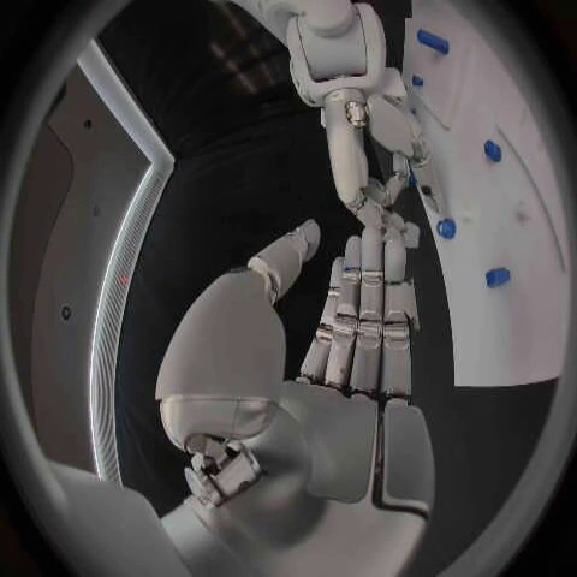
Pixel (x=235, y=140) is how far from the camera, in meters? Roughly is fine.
Depth: 1.09 m.

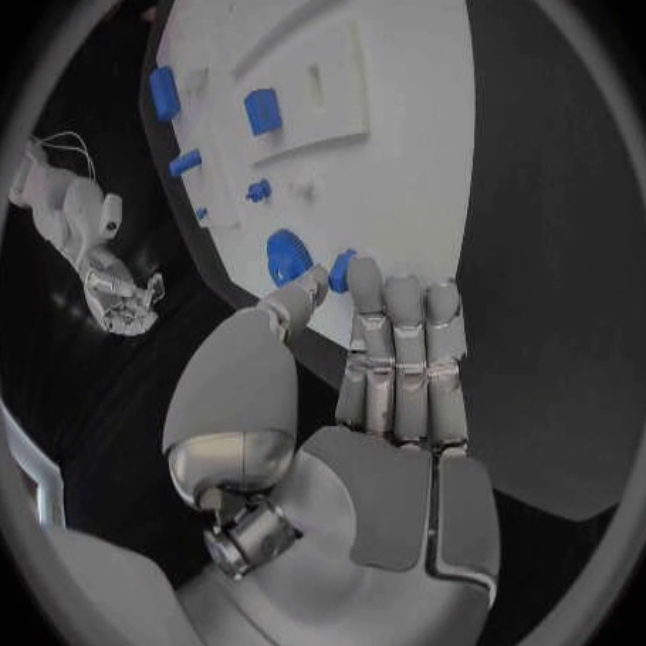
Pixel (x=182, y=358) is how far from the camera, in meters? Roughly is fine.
Depth: 0.84 m.

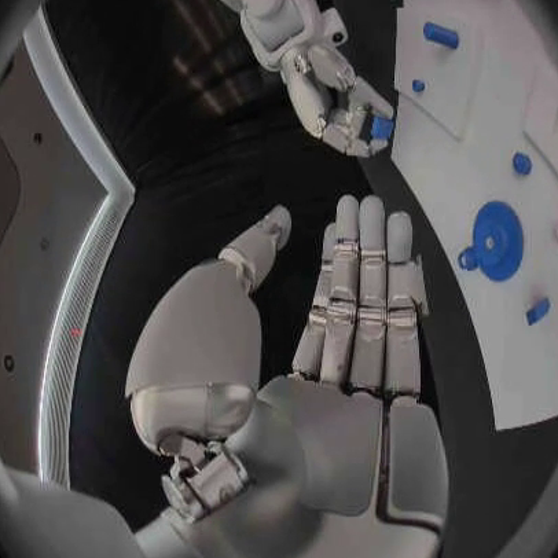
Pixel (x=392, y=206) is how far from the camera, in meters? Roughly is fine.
Depth: 0.36 m.

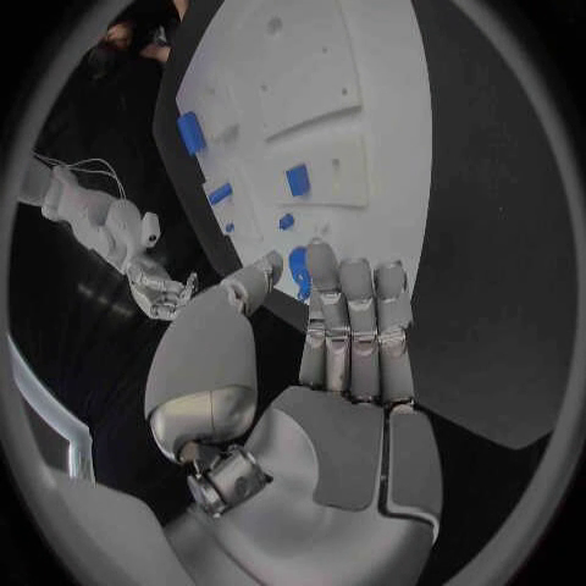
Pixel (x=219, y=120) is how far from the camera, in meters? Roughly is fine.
Depth: 0.15 m.

